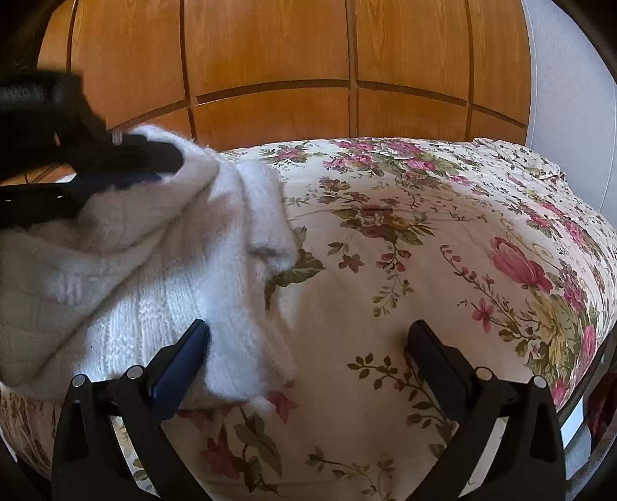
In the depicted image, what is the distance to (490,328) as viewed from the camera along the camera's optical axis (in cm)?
9.4

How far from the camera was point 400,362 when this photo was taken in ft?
0.29

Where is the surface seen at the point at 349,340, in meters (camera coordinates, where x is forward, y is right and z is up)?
(0.100, 0.018, -0.037)

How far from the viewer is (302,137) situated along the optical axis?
509 mm

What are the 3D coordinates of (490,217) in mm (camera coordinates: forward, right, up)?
(186, 185, 41)

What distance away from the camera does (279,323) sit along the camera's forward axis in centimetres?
10.8

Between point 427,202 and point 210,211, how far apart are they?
0.639ft

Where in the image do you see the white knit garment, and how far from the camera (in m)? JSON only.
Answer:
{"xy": [127, 293], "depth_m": 0.098}

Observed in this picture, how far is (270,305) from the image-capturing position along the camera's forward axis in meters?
0.12

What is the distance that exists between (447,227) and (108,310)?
239mm

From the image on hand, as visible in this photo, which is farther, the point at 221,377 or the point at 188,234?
the point at 188,234

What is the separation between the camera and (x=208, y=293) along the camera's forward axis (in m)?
0.10

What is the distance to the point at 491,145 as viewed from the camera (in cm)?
45.8

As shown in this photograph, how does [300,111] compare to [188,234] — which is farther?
[300,111]

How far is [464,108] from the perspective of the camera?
481 millimetres

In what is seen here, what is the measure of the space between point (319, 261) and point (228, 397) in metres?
0.09

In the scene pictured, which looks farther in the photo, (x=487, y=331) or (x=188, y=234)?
(x=188, y=234)

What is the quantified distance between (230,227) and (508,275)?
0.605 feet

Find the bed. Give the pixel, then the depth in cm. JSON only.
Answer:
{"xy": [424, 270], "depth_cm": 13.0}
